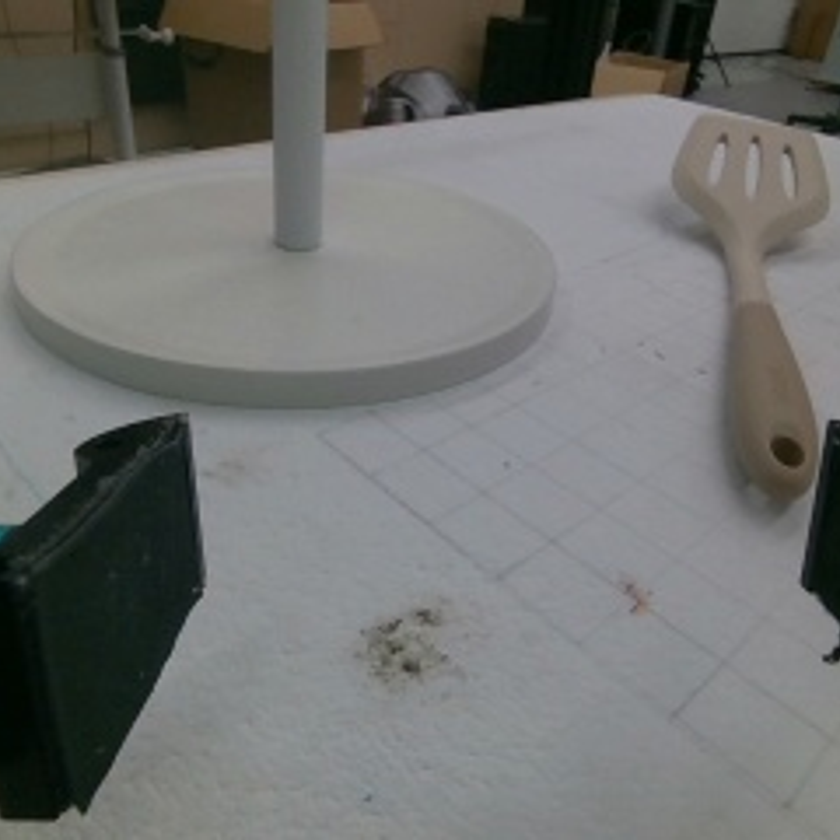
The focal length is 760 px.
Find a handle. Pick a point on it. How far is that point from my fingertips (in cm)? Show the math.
Where the fingertips would meet: at (496, 462), depth: about 11.2 cm
Handle: at (775, 432), depth: about 20.5 cm
Ahead = object depth - fingertip depth = 20.5 - 11.2 = 9.3 cm
Right of the fingertips: about 8.5 cm
Down from the fingertips: about -0.2 cm
Distance = sqrt(ahead^2 + right^2 + down^2) = sqrt(9.3^2 + 8.5^2 + (-0.2)^2) = 12.6 cm
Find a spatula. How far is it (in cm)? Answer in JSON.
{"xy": [743, 201], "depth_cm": 37.2}
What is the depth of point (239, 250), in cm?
29.6
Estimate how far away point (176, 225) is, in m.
0.31
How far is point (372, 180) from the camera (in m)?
0.38
